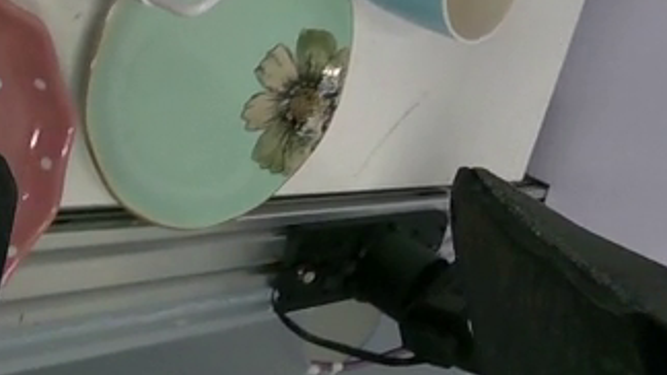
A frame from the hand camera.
> whats the distance to the mint-green plate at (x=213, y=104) from the gripper fingers
A. 66.1 centimeters
B. 34.6 centimeters
C. 126.3 centimeters
D. 18.1 centimeters
B
> if the hand moves 15 centimeters straight ahead, does it still fall short of the light-blue cup
A. Yes
B. No
A
> To grab the light-blue cup, do I steer left or right?
A. right
B. left
A
